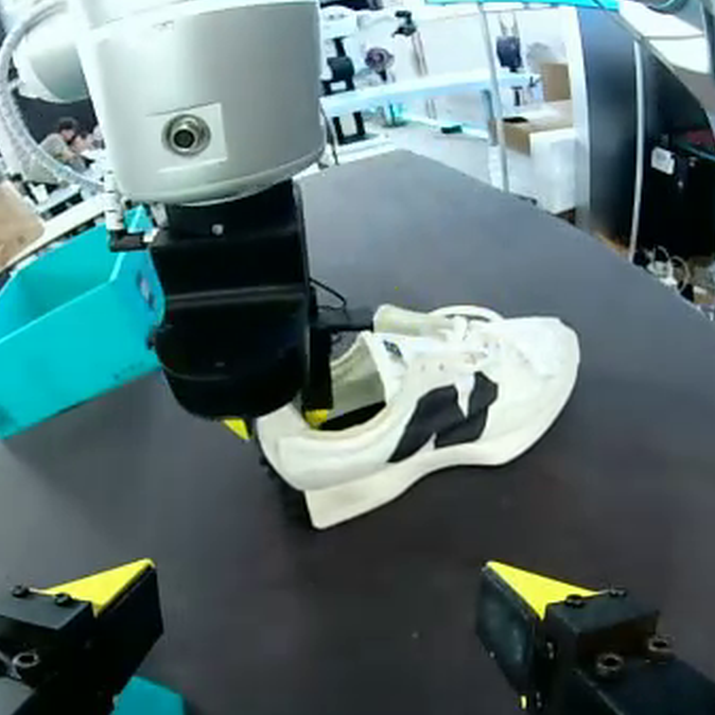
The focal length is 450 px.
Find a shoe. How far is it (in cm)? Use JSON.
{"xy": [457, 387], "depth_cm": 30.6}
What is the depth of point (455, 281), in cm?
54.7
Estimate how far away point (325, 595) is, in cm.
30.3
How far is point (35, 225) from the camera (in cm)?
181.7
